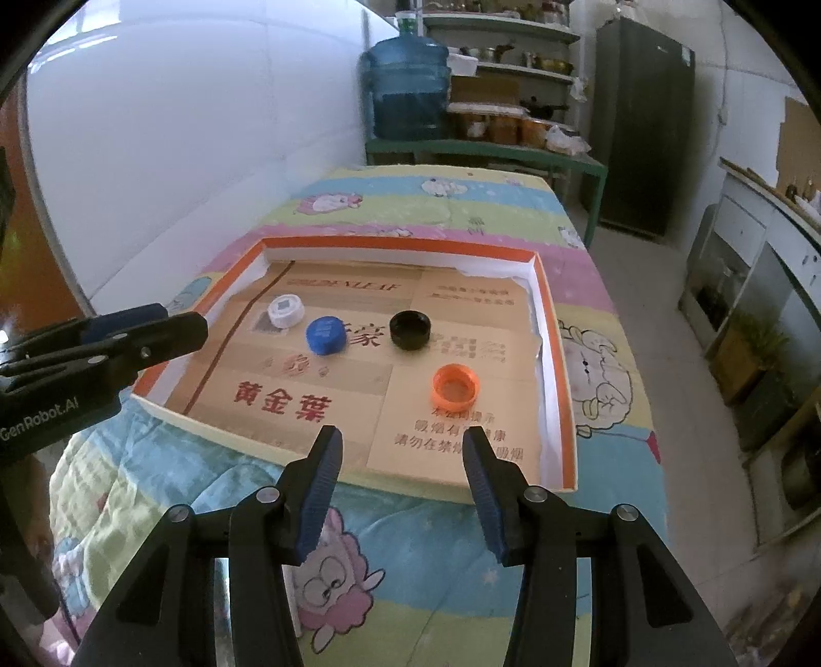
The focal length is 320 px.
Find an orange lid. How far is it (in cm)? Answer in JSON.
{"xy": [454, 392], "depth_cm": 20.3}
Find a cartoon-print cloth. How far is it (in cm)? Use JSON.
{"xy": [400, 582], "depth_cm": 12.8}
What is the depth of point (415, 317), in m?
0.235
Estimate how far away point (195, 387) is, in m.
0.215
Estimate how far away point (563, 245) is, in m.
0.357
